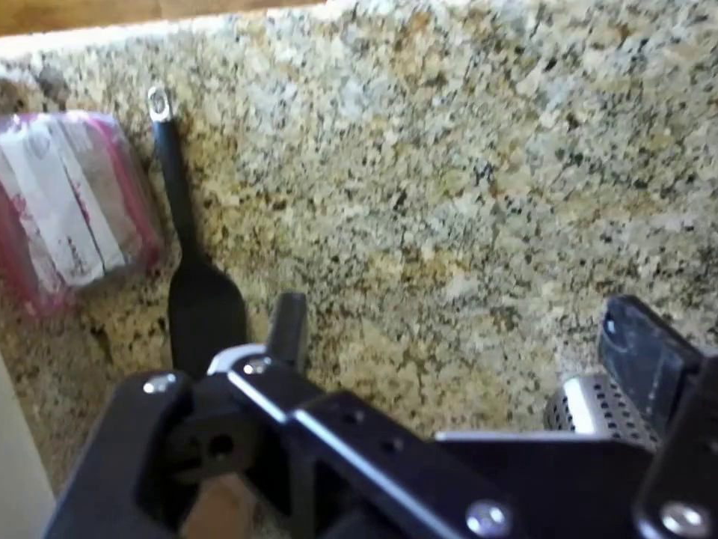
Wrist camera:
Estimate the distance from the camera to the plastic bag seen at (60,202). 20.9 inches
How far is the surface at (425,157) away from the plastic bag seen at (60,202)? 14.0 inches
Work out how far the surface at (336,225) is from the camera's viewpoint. 22.6 inches
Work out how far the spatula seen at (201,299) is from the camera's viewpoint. 24.7 inches
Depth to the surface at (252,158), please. 22.1 inches
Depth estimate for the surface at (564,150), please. 20.0 inches
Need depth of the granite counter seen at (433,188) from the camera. 21.3 inches
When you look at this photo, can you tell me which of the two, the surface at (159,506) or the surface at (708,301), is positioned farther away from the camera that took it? The surface at (708,301)
